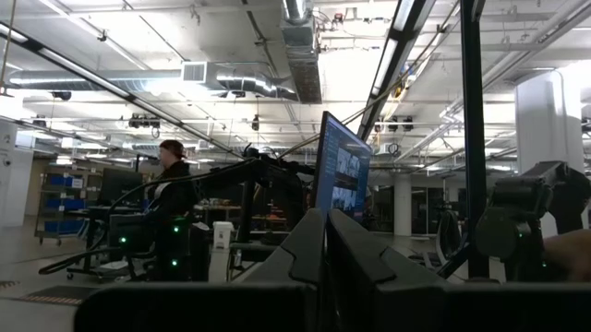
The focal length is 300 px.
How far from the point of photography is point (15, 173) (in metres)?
4.83

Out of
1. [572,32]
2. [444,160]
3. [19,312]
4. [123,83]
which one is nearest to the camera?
[19,312]

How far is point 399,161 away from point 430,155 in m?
0.58

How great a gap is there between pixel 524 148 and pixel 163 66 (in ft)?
15.02

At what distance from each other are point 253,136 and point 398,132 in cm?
257.3

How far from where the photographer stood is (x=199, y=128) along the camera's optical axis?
530.7 cm

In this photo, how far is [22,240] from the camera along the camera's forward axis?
4.86 metres

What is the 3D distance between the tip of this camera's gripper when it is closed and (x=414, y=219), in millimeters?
5324

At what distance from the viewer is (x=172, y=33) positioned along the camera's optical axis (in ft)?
10.61

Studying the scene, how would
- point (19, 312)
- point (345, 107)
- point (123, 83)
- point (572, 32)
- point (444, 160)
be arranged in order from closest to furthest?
point (19, 312), point (572, 32), point (123, 83), point (345, 107), point (444, 160)

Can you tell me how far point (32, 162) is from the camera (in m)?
5.11

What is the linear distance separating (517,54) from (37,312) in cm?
542.9

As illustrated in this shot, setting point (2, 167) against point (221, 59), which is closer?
point (221, 59)

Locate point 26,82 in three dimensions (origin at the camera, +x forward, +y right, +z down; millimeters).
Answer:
(3908, -3587, -1140)

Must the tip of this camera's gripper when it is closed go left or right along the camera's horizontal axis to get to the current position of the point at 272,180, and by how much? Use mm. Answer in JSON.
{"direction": "left", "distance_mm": 66}

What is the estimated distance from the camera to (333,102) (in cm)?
455.0

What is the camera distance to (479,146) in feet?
2.40

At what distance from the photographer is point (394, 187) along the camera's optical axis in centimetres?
512.4

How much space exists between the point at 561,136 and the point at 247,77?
11.836ft

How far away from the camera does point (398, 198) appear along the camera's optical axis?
508.1 cm

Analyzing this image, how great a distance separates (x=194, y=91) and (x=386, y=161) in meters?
3.32

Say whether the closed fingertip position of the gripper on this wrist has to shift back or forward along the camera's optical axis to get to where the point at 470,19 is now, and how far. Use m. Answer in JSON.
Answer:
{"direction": "forward", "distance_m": 0.653}

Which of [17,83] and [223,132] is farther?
[223,132]

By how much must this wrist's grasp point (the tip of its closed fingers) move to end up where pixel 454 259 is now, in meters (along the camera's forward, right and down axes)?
(0.615, 0.372, 0.203)

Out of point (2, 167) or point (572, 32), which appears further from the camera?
point (2, 167)

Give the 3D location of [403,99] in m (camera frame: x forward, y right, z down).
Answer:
(4.426, 1.557, -1.035)

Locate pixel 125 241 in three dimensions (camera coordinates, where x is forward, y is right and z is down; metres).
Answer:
(0.508, -0.296, 0.124)
